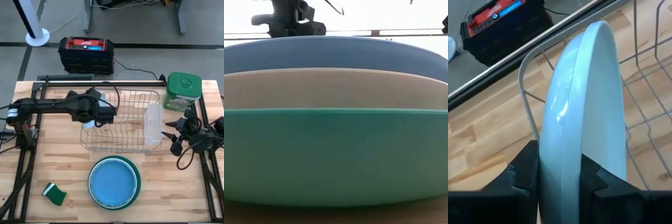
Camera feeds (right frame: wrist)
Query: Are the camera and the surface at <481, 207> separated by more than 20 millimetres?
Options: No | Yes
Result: Yes
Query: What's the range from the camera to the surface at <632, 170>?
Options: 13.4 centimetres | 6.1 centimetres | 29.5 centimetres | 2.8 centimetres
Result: 29.5 centimetres
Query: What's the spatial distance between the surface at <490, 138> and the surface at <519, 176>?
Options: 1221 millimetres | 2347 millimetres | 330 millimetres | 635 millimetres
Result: 330 millimetres
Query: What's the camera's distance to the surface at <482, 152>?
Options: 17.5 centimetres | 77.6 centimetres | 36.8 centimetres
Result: 36.8 centimetres
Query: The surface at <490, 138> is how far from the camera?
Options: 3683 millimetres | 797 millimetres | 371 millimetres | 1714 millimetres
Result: 371 millimetres
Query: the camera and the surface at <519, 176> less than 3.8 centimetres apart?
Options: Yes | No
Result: No
